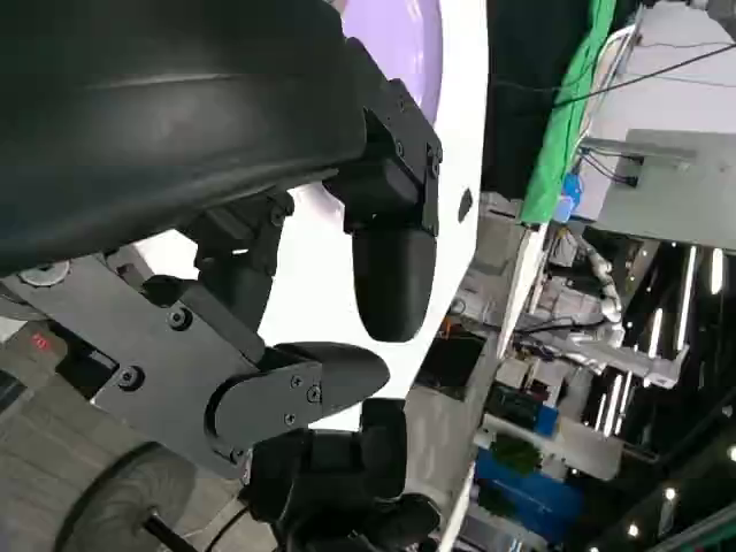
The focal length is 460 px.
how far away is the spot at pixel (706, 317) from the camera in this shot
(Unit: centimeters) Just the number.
460.1
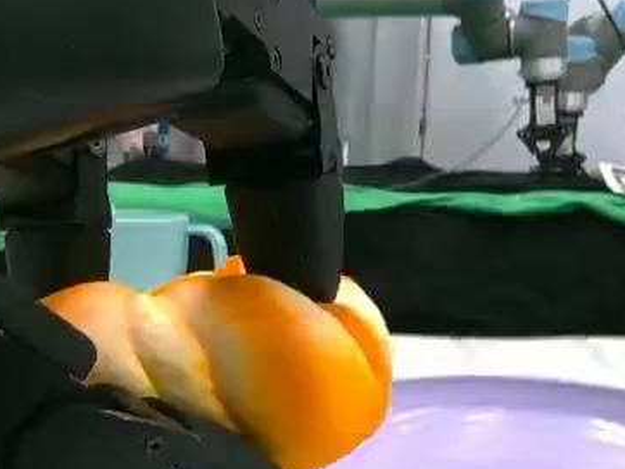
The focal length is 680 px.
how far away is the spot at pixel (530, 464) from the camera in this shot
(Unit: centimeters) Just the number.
29.0
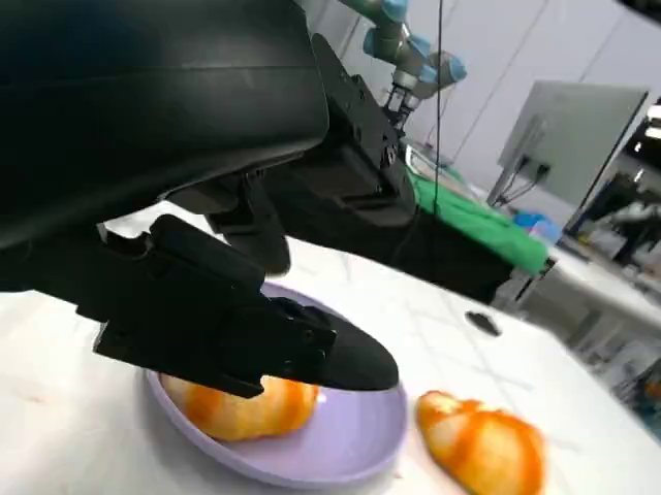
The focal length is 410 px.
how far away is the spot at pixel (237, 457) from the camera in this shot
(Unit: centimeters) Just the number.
20.7
